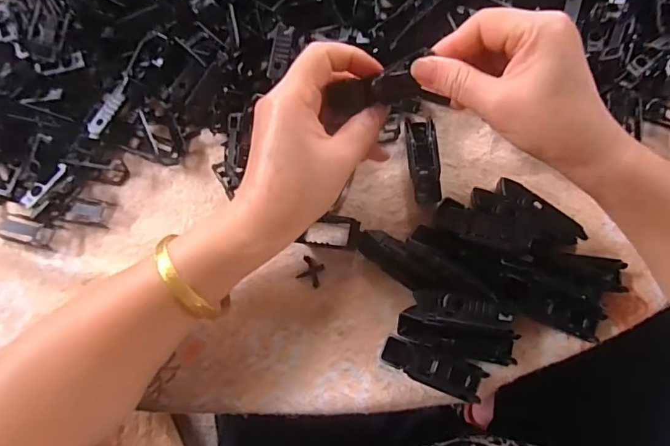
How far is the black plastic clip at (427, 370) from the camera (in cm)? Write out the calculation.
Endpoints: (383, 346), (479, 387)
Physical span ≈ 6.7 cm
Span in the image = √((479 − 383)² + (387 − 346)²) = 104 px
Focal length ≈ 440 px
Distance = focal length × physical span / span in the image = 440 × 6.7 / 104 = 28.3 cm
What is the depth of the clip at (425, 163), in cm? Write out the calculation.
Endpoints: (418, 119), (430, 209)
Physical span ≈ 6.6 cm
Span in the image = √((430 − 418)² + (209 − 119)²) = 91 px
Distance = focal length × physical span / span in the image = 440 × 6.6 / 91 = 31.9 cm
